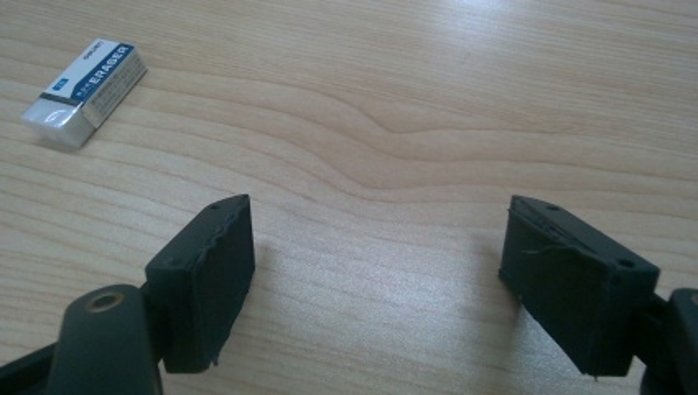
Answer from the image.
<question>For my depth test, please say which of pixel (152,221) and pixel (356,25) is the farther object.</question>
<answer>pixel (356,25)</answer>
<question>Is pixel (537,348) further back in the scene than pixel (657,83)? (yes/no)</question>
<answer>no</answer>
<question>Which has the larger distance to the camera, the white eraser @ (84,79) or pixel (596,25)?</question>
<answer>pixel (596,25)</answer>
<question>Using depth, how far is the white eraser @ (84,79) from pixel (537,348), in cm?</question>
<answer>16.9 cm</answer>
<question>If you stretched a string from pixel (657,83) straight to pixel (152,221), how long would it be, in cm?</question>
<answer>19.5 cm</answer>
